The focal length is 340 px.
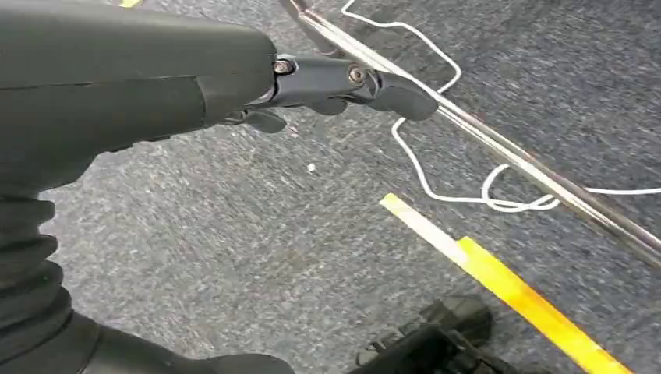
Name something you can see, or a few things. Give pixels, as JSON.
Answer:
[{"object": "white cable", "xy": [416, 164]}]

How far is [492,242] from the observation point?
1.336ft

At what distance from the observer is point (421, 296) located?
41.8cm

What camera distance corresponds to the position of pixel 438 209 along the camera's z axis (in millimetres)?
438

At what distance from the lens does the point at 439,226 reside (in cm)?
43.4
